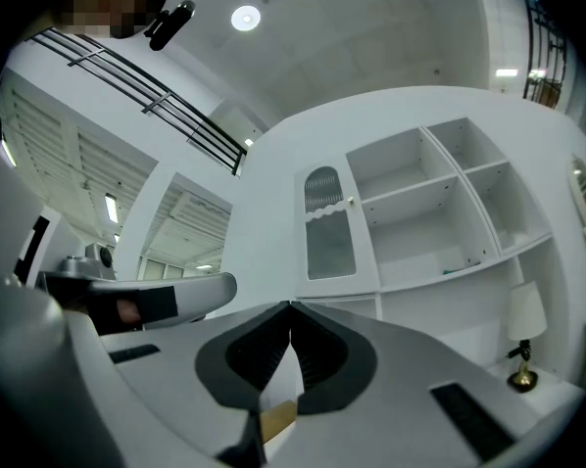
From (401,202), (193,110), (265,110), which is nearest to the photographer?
(401,202)

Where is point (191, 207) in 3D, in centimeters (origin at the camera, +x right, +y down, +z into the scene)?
(-164.9, -43.8, 210.2)

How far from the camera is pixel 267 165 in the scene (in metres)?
1.67

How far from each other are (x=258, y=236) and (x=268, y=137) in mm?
1746

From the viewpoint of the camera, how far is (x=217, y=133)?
83.90 inches

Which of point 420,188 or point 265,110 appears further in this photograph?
point 265,110

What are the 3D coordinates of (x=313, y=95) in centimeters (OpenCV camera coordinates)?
(60.1, -398.1, 329.7)

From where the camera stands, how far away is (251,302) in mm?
1010

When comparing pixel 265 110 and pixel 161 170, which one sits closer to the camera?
pixel 161 170

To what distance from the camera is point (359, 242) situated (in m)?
0.47

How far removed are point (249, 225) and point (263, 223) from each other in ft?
0.65

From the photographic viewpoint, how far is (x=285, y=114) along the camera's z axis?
150.96 inches

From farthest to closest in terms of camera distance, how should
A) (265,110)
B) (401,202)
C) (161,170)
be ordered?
(265,110), (161,170), (401,202)

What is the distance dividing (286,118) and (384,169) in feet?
6.74

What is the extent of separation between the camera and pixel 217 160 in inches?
77.18

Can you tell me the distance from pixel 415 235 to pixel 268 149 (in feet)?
6.45

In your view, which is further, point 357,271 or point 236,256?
point 236,256

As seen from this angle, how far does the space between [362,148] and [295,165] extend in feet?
2.59

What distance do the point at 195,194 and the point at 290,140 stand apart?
1329 millimetres

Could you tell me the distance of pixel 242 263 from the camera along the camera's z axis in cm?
123.5

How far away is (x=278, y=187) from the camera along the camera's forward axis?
1339mm

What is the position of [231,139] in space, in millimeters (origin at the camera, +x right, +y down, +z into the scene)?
(-1097, -1707, 2276)

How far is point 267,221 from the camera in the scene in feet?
4.07
